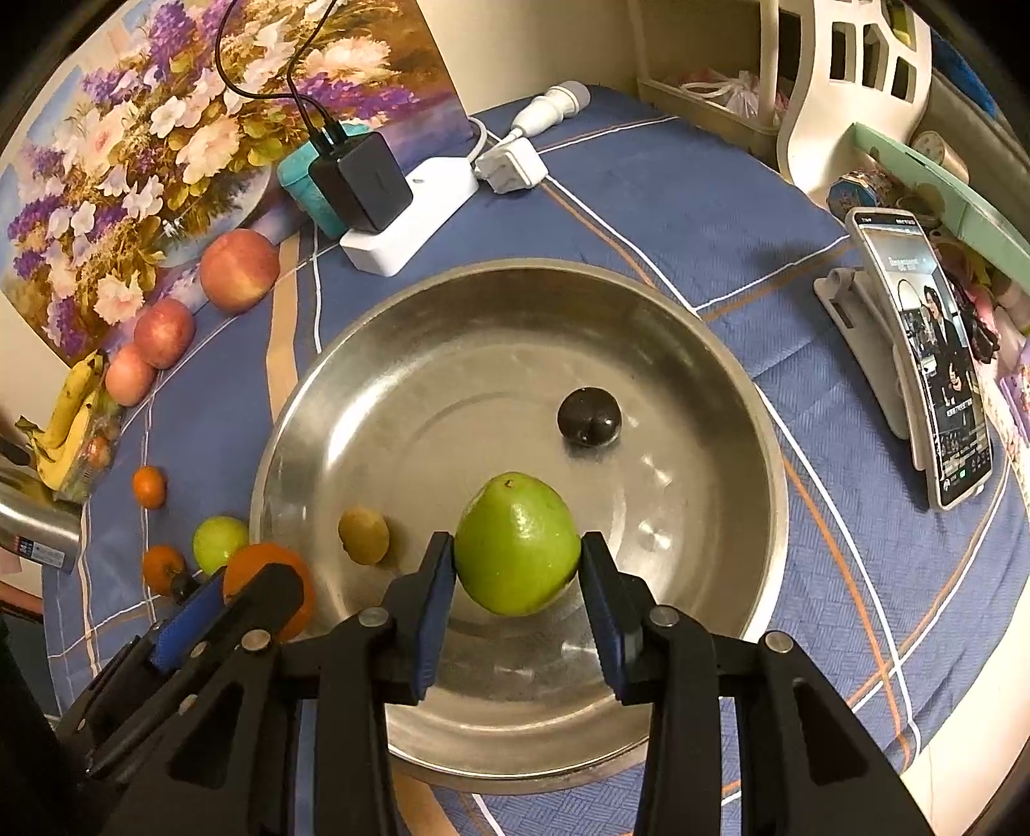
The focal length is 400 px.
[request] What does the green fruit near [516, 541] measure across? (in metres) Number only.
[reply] 0.035
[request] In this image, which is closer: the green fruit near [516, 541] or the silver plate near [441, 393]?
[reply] green fruit
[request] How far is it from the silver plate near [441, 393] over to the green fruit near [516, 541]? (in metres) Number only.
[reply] 0.120
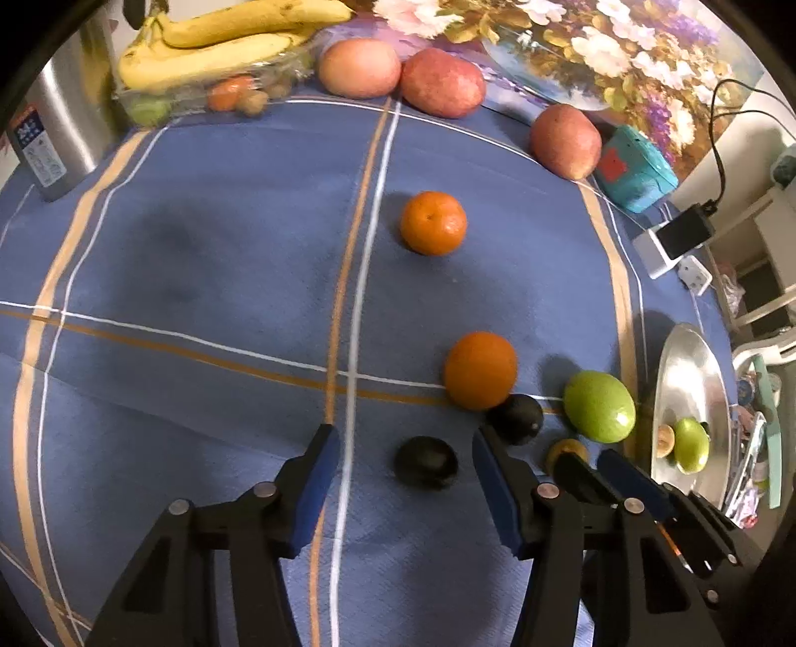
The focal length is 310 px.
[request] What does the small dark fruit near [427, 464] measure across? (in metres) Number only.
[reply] 0.027
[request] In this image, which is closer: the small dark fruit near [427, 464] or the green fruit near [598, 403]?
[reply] small dark fruit
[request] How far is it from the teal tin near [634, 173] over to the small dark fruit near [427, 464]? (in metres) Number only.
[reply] 0.355
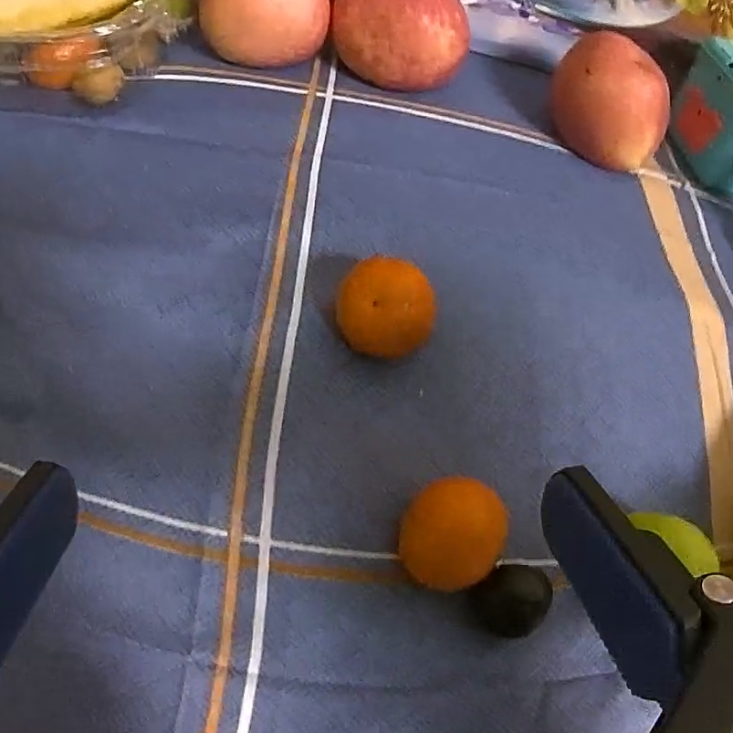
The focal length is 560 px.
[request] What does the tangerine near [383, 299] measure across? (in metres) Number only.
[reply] 0.036
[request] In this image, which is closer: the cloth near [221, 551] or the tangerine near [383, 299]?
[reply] cloth
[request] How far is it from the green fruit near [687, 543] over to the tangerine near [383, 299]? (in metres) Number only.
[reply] 0.142
